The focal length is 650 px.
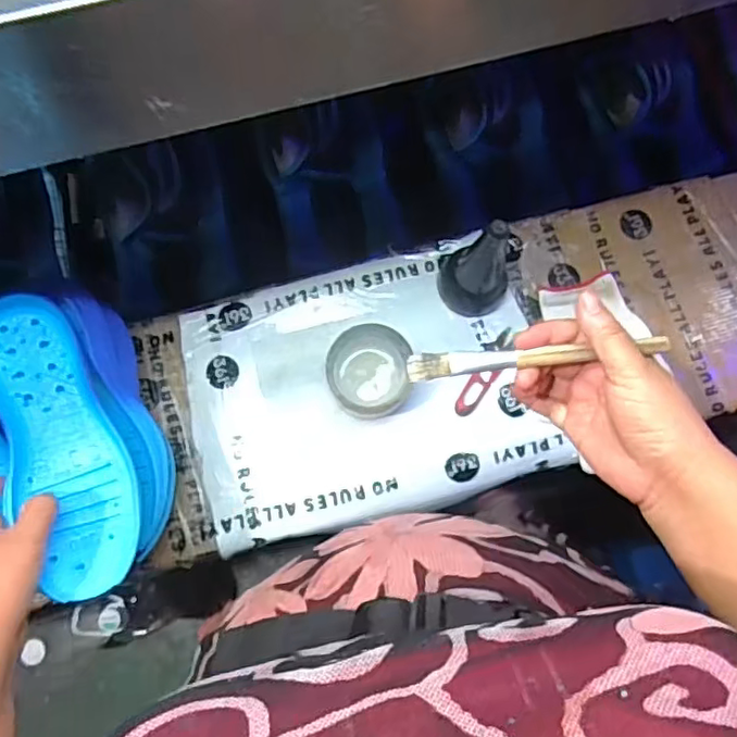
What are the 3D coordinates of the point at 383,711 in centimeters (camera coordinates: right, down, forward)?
(0.5, 11.3, 21.4)

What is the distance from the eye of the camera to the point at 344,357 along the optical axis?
1.966 feet

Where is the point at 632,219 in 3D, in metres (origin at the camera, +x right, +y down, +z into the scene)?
(0.284, -0.161, 0.697)

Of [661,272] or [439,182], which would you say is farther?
[439,182]

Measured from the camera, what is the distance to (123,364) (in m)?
0.57

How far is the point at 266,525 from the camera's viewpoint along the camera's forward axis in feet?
2.02

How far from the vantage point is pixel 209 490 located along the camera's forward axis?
62.6 cm

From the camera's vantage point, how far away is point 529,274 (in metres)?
0.68

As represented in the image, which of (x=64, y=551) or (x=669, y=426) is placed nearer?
(x=669, y=426)

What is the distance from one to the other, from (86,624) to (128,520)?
22.80 inches

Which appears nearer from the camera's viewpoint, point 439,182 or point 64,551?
point 64,551

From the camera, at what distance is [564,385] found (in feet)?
1.45

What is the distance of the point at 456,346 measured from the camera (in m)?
0.67

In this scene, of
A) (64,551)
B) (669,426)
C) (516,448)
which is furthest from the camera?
(516,448)

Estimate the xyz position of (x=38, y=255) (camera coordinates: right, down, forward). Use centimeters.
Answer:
(-37.3, -12.7, 73.2)

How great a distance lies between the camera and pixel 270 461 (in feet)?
2.07

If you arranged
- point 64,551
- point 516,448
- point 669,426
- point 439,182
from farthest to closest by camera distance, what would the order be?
point 439,182
point 516,448
point 64,551
point 669,426

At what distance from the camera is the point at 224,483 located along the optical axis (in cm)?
62.7

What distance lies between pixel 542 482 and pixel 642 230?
0.948 feet

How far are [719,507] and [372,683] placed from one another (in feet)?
0.75

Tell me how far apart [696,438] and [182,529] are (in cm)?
45.8

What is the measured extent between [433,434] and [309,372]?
0.14 metres

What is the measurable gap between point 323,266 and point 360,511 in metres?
0.30
